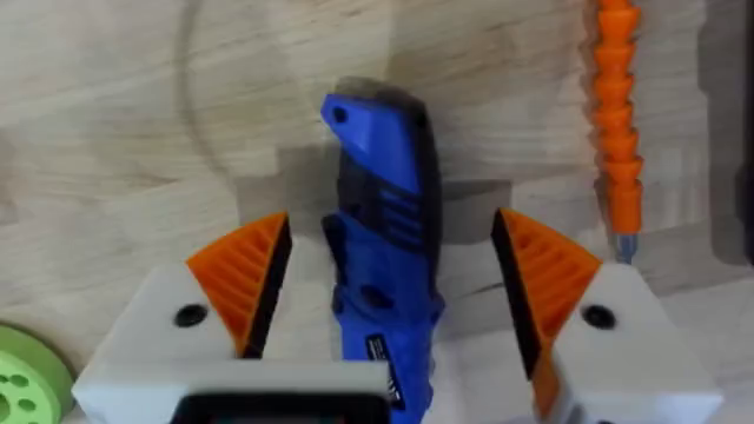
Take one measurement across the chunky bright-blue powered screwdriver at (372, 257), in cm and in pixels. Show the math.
Actual size ≈ 4.8 cm
Endpoints: (334, 259), (437, 256)
Apparent size = √((437 - 334)² + (259 - 256)²) = 103 px
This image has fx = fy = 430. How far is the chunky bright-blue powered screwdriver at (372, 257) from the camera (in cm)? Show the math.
Depth = focal length · actual size / apparent size = 430 · 4.8 / 103 = 20.0 cm
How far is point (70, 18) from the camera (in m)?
0.18
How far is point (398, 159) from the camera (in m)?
0.17
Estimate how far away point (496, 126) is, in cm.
20.7
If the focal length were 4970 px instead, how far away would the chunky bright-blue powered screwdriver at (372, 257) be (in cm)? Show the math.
Depth = focal length · actual size / apparent size = 4970 · 4.8 / 103 = 231.6 cm
